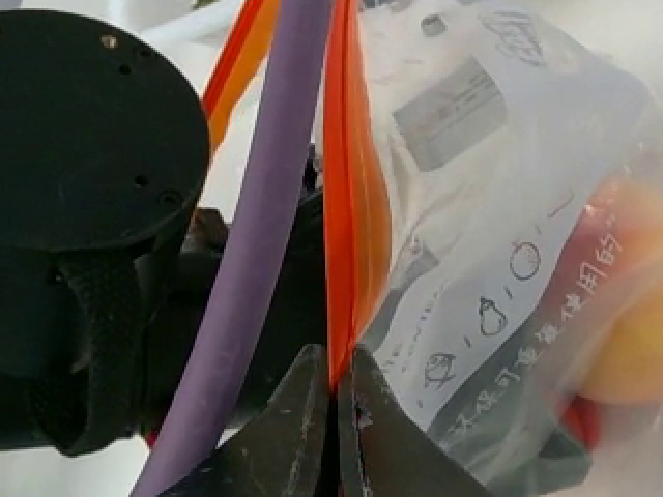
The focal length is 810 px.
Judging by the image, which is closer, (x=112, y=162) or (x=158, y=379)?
(x=112, y=162)

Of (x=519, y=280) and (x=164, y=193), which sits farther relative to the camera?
(x=519, y=280)

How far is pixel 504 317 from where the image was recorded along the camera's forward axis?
0.197m

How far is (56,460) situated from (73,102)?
0.456 meters

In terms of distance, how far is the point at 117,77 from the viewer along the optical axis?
0.152 meters

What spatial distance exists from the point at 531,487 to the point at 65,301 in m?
0.172

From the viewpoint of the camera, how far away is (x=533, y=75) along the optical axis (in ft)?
0.621

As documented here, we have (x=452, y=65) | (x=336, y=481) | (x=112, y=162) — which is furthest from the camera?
(x=452, y=65)

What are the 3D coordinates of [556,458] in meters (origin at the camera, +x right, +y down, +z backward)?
(0.073, 0.068, -0.261)

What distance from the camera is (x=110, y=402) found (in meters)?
0.186

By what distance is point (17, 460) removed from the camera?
22.83 inches

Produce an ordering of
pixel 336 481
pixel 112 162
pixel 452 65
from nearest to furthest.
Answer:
pixel 336 481, pixel 112 162, pixel 452 65

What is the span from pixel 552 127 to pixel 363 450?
0.117 metres

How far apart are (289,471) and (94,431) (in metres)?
0.120

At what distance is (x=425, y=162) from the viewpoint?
0.182 metres

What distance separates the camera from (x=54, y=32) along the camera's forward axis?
153mm

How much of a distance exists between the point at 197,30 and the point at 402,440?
1.044 ft

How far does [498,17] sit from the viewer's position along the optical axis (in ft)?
0.628

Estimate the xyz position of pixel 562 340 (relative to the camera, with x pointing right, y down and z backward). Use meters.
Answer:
(0.064, 0.025, -0.223)

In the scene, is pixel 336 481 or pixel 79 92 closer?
pixel 336 481

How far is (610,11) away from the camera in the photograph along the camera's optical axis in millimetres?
353

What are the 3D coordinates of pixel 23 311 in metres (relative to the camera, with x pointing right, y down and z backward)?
(-0.059, 0.012, -0.156)

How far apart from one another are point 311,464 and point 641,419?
25.0 centimetres
